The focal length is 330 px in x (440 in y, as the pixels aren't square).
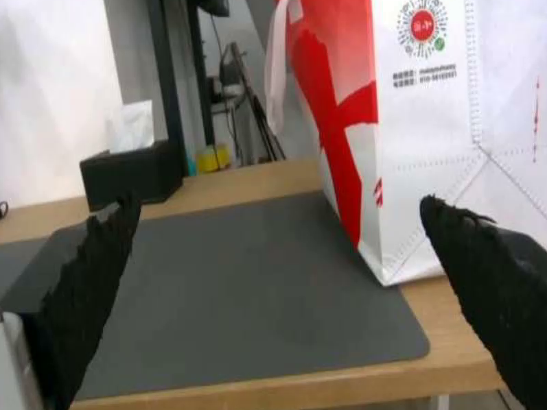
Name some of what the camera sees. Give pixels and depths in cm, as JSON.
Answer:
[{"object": "black tissue box", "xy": [132, 173], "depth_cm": 74.3}]

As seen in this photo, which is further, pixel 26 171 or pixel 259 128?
pixel 259 128

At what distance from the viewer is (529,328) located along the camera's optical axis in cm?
8.6

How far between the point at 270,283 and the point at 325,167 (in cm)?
12.8

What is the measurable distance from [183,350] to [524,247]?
0.313 meters

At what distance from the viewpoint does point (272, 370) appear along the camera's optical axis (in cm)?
30.4

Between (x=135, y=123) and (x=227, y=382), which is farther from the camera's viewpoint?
(x=135, y=123)

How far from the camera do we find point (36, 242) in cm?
65.4

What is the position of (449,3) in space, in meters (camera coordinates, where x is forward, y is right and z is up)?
(0.318, 0.163, 0.141)

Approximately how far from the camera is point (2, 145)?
91.5 centimetres

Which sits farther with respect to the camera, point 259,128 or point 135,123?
point 259,128

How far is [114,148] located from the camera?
2.648ft

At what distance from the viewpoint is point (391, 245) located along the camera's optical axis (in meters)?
0.357

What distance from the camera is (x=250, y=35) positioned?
2.911 metres

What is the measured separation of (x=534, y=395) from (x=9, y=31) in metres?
1.154

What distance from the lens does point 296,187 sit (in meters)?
0.692

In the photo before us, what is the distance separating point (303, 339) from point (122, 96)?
31.06 inches

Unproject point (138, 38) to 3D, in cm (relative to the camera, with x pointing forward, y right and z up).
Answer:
(100.8, -42.0, 39.0)
